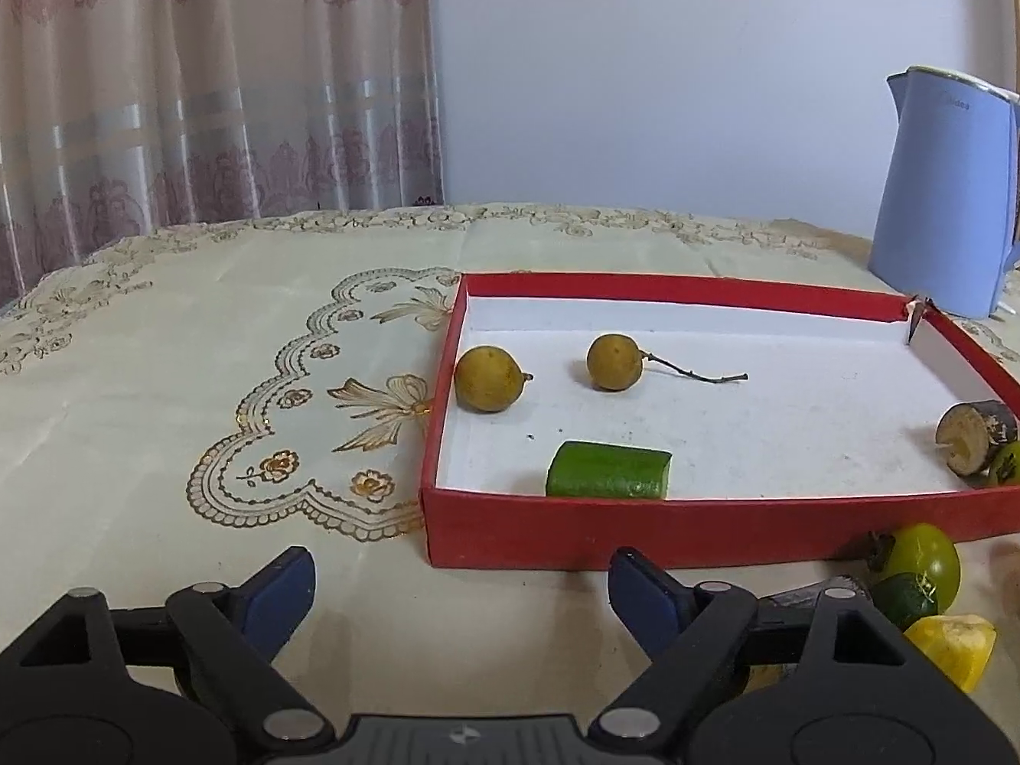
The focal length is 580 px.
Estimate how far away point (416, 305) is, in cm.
37.3
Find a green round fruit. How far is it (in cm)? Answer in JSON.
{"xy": [920, 550], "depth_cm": 13.6}
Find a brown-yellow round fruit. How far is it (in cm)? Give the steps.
Location: (490, 381)
Edges: (462, 355), (510, 404)
Apparent size = √((510 - 462)² + (404 - 355)²) = 69 px
Real size ≈ 3.0 cm
Distance = focal length × real size / apparent size = 580 × 3.0 / 69 = 25.2 cm
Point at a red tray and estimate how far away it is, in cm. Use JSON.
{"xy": [474, 529], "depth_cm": 17.2}
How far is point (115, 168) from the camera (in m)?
0.69
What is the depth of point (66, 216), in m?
0.68
